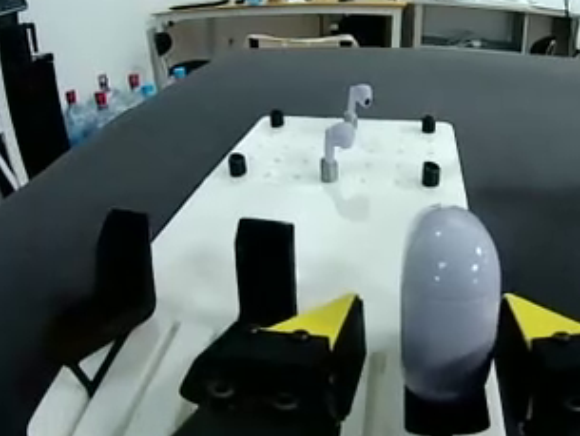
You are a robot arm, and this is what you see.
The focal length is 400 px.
How far from the empty stand seen at 265,263 is the earbud case seen at 449,292 in inches? A rough figure will do.
3 in
Depth reading at the earbud case seen at 449,292?
(a) 2 in
(b) 3 in
(b) 3 in
I'm trying to figure out if the empty stand seen at 265,263 or the black stand seen at 447,416 is closer to the camera. Which?
(a) the black stand
(b) the empty stand
(a) the black stand
What depth would a depth sensor at the camera report for pixel 533,400?
(a) 4 in
(b) 1 in
(c) 2 in
(d) 3 in
(d) 3 in
Is pixel 210,4 more distant from the camera than 60 in?
(a) Yes
(b) No
(a) Yes
If I drew a straight line from pixel 392,109 to the black stand seen at 447,416, how long would it be?
(a) 24 in
(b) 12 in
(b) 12 in
From the camera, how far is pixel 541,124?
(a) 6 in
(b) 12 in
(c) 4 in
(b) 12 in
Ranking pixel 434,124 and pixel 425,40 by distance from the camera, which comes out farther?
(a) pixel 425,40
(b) pixel 434,124
(a) pixel 425,40
